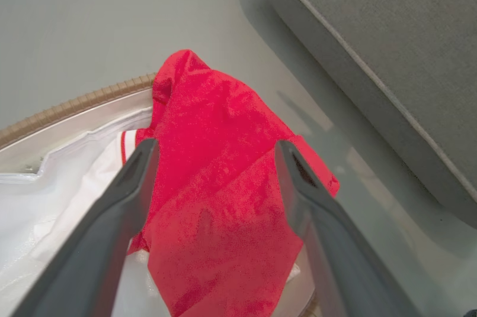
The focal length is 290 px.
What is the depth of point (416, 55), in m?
0.308
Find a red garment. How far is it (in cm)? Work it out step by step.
Position in the image: (215, 194)
Endpoints: (163, 300), (262, 101)
Apparent size = √((262 − 163)² + (300 − 101)²) = 222 px
Actual size ≈ 18.1 cm
Distance from the camera = focal length × actual size / apparent size = 290 × 18.1 / 222 = 23.6 cm
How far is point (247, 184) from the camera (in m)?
0.218
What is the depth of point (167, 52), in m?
0.444
